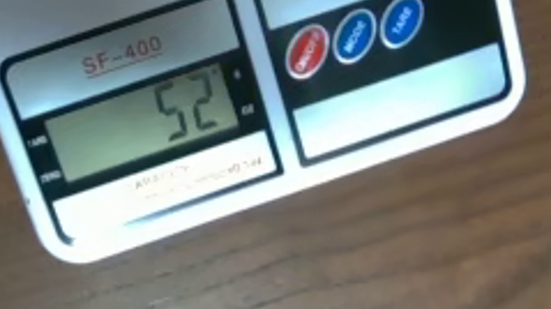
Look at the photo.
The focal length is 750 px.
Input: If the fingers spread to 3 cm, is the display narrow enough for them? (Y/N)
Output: Y
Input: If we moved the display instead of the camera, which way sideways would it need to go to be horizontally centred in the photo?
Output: right
